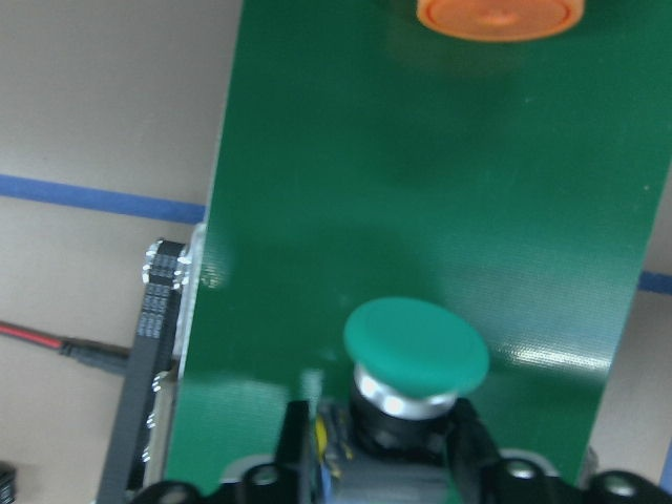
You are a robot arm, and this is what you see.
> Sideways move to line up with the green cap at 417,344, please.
Right: 1.1 centimeters.
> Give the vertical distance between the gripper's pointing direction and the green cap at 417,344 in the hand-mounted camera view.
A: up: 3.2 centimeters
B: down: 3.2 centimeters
A: up: 3.2 centimeters
